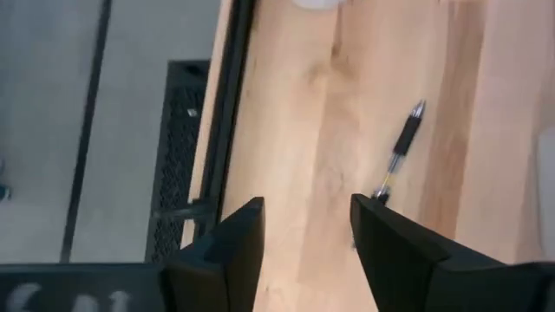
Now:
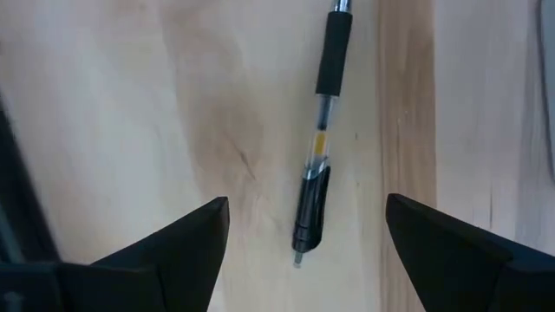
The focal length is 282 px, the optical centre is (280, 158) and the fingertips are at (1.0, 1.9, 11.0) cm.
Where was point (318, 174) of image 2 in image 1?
[380, 195]
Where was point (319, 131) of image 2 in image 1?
[389, 173]
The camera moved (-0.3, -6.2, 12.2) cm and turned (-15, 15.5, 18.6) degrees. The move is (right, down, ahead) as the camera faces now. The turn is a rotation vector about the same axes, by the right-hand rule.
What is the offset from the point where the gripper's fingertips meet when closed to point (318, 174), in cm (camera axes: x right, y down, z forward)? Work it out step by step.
Same point in image 1: (380, 195)
Lens distortion: small
Without the rotation = (380, 195) rotated by (15, -15.5, -18.6) degrees = (296, 101)
Parallax in y = 101 - 174 = -73 px
Pixels from centre = 101 - 158 = -57 px
Depth = (focal length × move down - pixels from centre × move ahead) / parallax = (282 × (-6.2) - (-57) × 12.2) / (-73) = (-1748.4 - (-695.4)) / (-73) = -1053 / (-73) = 14.4 cm
Right of the camera = (x - centre x) × depth / focal length = (318 - 280) × 14.4 / 282 = 1.9 cm
Down from the camera = (y - centre y) × depth / focal length = (174 - 158) × 14.4 / 282 = 0.8 cm
Offset = (right, down, depth) - fingertips = (1.9, 0.8, 14.4) - (1.0, 1.9, 11.0) = (0.9, -1.1, 3.4) cm
Would closing now pinch that exact spot? no
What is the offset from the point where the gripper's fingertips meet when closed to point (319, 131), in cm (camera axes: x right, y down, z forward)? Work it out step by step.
Same point in image 1: (389, 173)
Lens distortion: small
Without the rotation = (389, 173) rotated by (15, -15.5, -18.6) degrees = (298, 78)
Parallax in y = 78 - 131 = -53 px
Pixels from centre = 78 - 158 = -80 px
Depth = (focal length × move down - pixels from centre × move ahead) / parallax = (282 × (-6.2) - (-80) × 12.2) / (-53) = (-1748.4 - (-976)) / (-53) = -772.4 / (-53) = 14.6 cm
Right of the camera = (x - centre x) × depth / focal length = (319 - 280) × 14.6 / 282 = 2.0 cm
Down from the camera = (y - centre y) × depth / focal length = (131 - 158) × 14.6 / 282 = -1.4 cm
Offset = (right, down, depth) - fingertips = (2.0, -1.4, 14.6) - (1.0, 1.9, 11.0) = (1.0, -3.3, 3.6) cm
Would closing now pinch that exact spot? no
